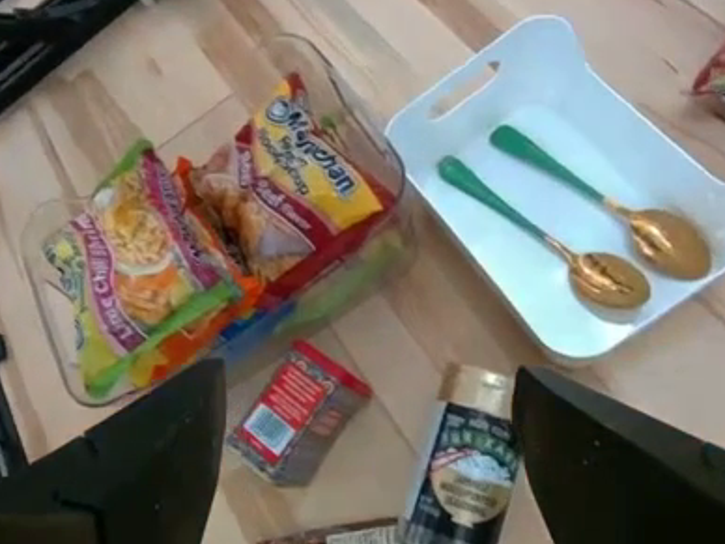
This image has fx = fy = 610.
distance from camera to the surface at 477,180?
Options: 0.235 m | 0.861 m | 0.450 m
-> 0.450 m
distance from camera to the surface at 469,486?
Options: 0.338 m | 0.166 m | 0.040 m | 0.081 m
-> 0.338 m
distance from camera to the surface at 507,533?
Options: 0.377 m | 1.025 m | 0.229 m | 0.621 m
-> 0.377 m
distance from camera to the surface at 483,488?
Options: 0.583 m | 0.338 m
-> 0.338 m
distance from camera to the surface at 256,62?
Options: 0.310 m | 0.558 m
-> 0.558 m
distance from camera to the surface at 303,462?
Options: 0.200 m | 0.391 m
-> 0.391 m
